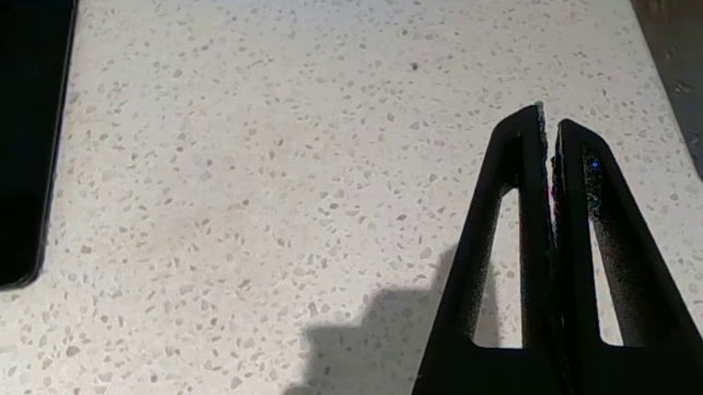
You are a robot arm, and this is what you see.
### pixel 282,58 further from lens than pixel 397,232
yes

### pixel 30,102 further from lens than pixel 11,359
yes

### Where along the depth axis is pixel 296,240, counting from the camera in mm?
304 mm

